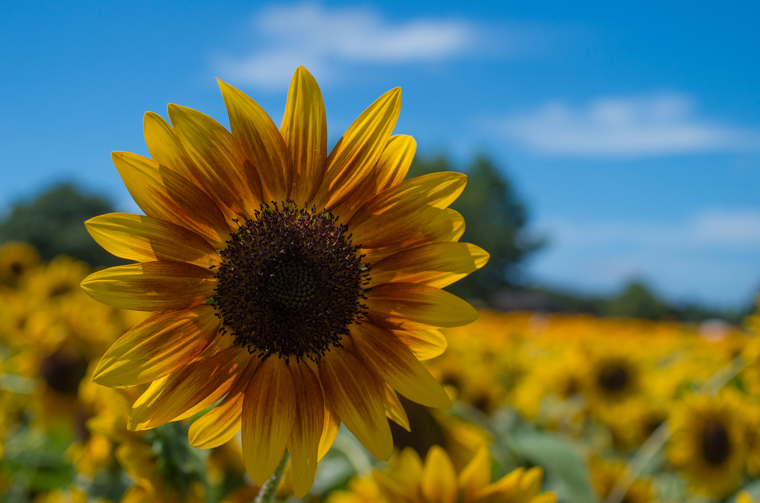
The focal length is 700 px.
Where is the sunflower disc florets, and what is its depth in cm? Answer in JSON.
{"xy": [290, 283], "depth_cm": 27.3}
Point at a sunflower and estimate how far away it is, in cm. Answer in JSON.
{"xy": [282, 276], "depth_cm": 27.3}
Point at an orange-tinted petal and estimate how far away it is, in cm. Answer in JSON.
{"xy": [305, 134], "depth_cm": 26.0}
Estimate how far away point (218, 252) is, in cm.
27.1
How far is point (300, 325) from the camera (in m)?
0.268
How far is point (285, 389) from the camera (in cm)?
25.9
